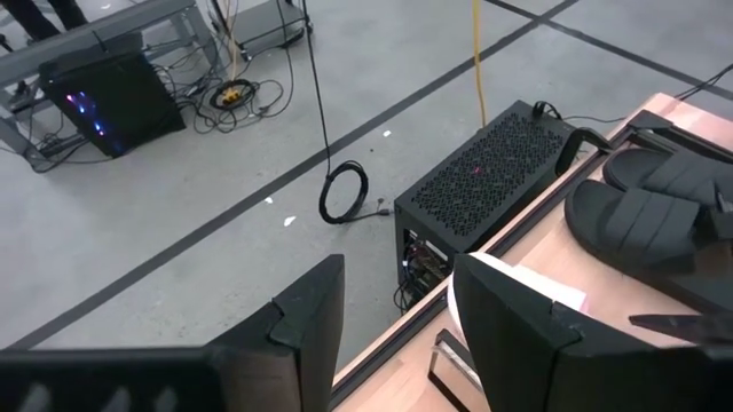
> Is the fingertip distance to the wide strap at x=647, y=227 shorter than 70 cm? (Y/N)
Y
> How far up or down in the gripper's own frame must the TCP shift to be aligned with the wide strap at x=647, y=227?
9.8 cm down
